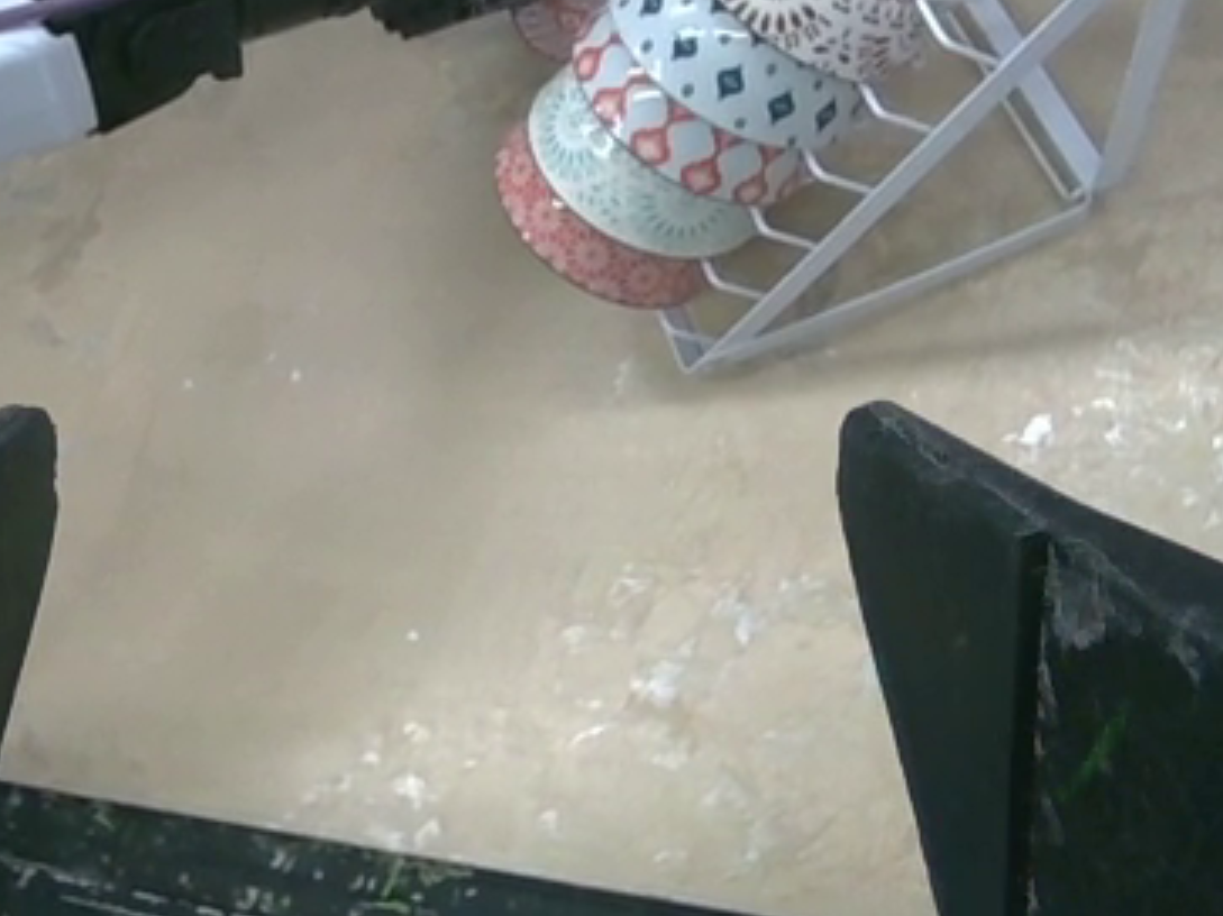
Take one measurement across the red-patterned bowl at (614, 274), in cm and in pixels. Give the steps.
Physical size ≈ 10.0 cm
Edges: (497, 166), (674, 305)
Size in the image = √((674 − 497)² + (305 − 166)²) = 225 px
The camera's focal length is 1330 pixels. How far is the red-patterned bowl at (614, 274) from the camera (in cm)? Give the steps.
Depth = focal length × physical size ÷ size in the image = 1330 × 10.0 ÷ 225 = 59.1 cm
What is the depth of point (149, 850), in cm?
64.7
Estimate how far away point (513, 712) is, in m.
0.600
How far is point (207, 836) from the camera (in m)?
0.637
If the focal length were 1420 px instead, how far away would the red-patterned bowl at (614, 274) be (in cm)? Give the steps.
Depth = focal length × physical size ÷ size in the image = 1420 × 10.0 ÷ 225 = 63.1 cm
